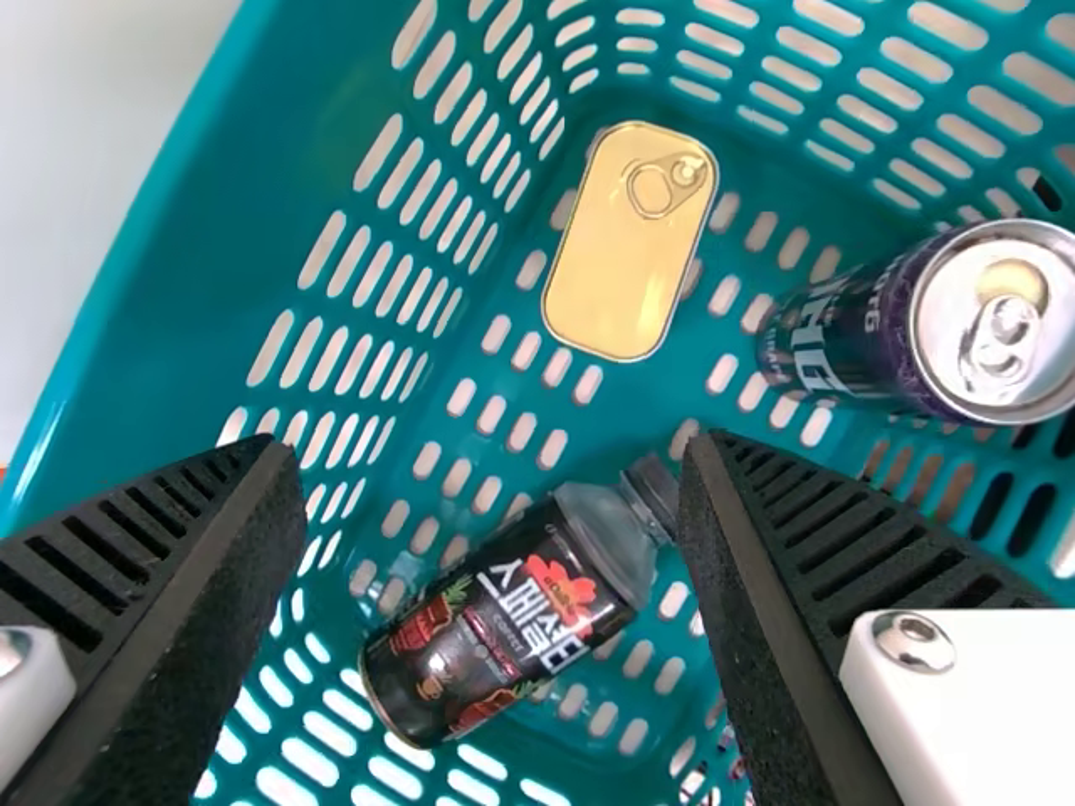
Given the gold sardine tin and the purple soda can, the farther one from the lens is the gold sardine tin.
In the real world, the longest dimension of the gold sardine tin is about 10.0 cm.
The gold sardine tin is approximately 5.5 cm in width.
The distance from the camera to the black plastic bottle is 26.8 cm.
